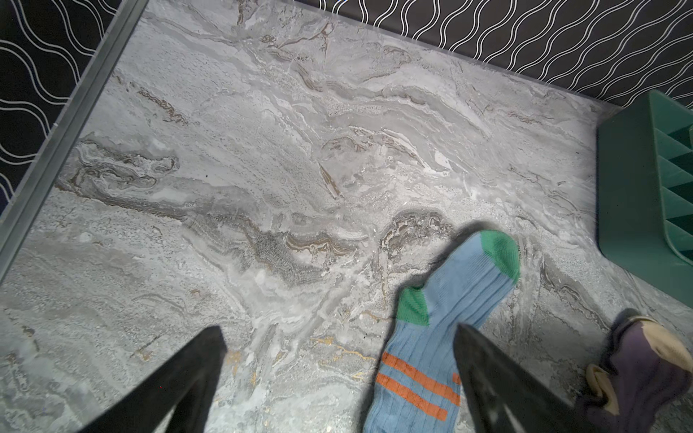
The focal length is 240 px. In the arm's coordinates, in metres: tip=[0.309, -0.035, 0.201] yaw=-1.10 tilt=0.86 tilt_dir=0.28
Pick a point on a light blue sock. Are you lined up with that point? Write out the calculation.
Light blue sock: pixel (417, 379)
Going straight down, the gripper lands at: (301, 319)
Error right in the picture ≈ 0.131 m
Error up in the picture ≈ -0.061 m
Picture right, in the arm's axes = (cos(yaw), sin(yaw)) = (cos(-1.10), sin(-1.10)) = (0.454, -0.891)
Picture up, in the arm's axes = (-sin(yaw), cos(yaw)) = (0.891, 0.454)
Move = error right × picture right + error up × picture up = 0.131 × (0.454, -0.891) + (-0.061) × (0.891, 0.454) = (0.005, -0.144) m
Target = tip + move = (0.309, -0.035) + (0.005, -0.144) = (0.314, -0.179) m
Distance to move = √(0.005² + (-0.144)²) = 0.144 m
Lined up (within 0.02 m)? 0.144 ≥ 0.02, so no
